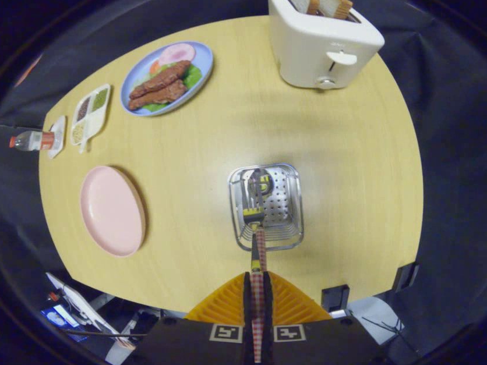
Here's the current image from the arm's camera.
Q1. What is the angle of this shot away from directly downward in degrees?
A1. 8

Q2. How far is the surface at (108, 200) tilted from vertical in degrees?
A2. 87

